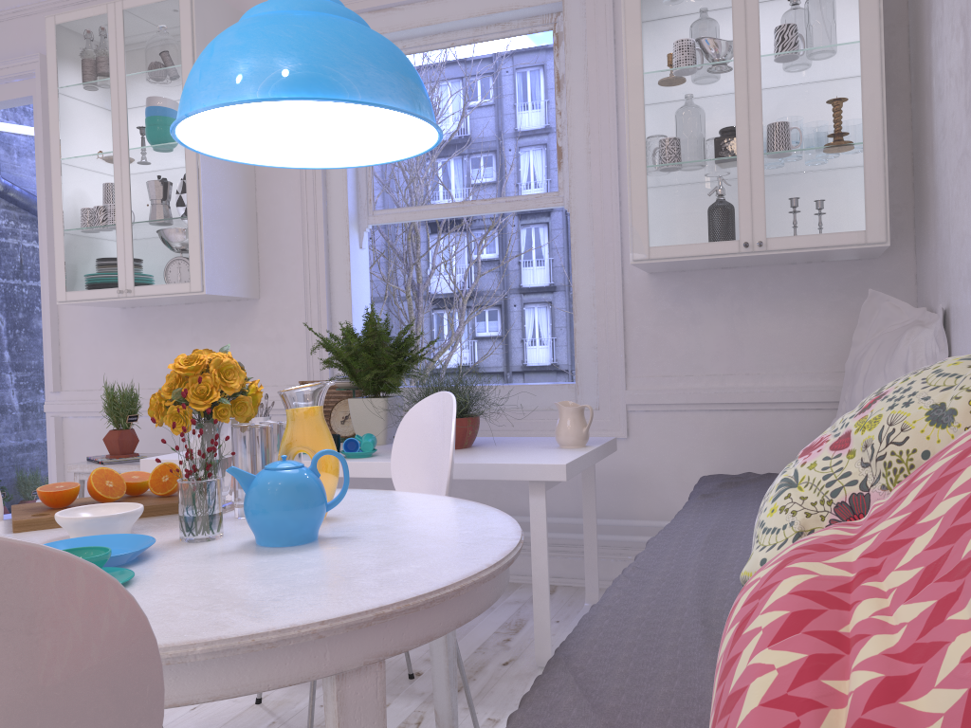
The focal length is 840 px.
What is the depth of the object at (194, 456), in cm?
147.5
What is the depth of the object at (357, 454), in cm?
273.8
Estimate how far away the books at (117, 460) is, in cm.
365.3
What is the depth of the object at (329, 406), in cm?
345.2
